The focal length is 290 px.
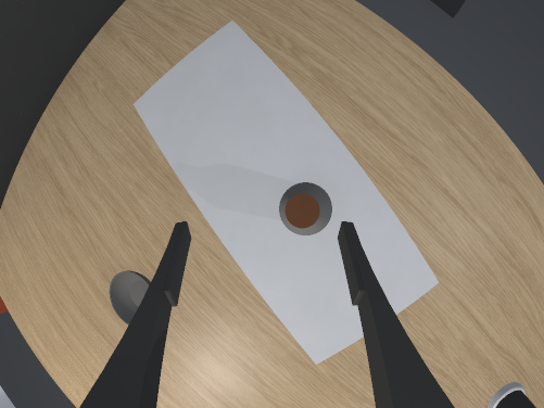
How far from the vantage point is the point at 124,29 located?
0.474 m

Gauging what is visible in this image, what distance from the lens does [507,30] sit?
108.2 cm

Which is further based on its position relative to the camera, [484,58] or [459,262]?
[484,58]

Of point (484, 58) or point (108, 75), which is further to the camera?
point (484, 58)

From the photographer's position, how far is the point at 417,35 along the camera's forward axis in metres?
1.197

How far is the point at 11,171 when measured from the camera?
531mm

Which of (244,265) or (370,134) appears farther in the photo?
(244,265)

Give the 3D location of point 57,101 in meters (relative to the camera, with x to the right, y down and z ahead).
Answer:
(-0.506, -0.241, 0.508)

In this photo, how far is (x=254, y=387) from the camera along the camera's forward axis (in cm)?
43.5

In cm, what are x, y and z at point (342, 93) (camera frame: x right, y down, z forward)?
(10.8, -16.8, 40.4)

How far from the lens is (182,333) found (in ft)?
1.493

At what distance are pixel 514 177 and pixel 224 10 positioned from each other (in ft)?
1.928

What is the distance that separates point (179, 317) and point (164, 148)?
0.294 metres

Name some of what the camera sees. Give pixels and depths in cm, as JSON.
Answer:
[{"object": "bowl", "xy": [127, 293], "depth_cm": 46.6}, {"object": "bottle", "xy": [305, 208], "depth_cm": 24.3}]

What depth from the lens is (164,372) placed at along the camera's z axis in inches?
18.33

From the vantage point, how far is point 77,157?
0.493 metres

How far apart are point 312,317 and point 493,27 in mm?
1885

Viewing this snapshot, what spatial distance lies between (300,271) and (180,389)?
34.7cm
